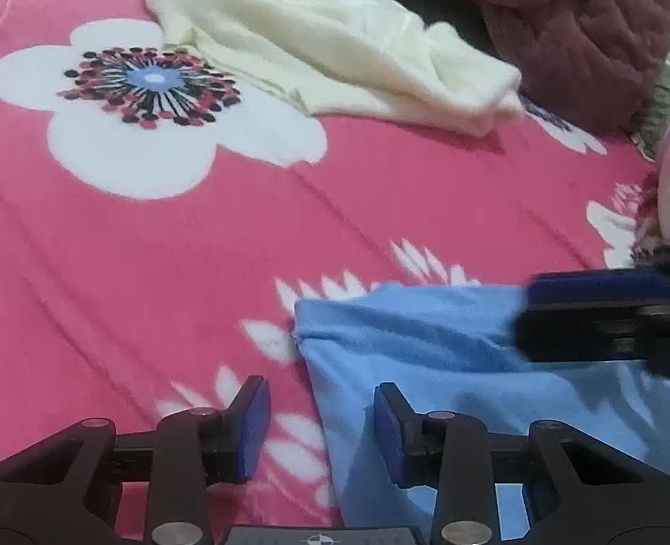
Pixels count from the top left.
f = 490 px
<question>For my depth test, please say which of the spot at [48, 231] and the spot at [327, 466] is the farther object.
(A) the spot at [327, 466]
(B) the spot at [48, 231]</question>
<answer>(B) the spot at [48, 231]</answer>
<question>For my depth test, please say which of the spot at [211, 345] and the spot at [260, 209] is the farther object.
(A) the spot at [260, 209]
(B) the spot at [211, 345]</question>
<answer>(A) the spot at [260, 209]</answer>
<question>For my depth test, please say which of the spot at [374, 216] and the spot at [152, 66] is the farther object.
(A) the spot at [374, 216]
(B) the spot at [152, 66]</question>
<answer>(B) the spot at [152, 66]</answer>
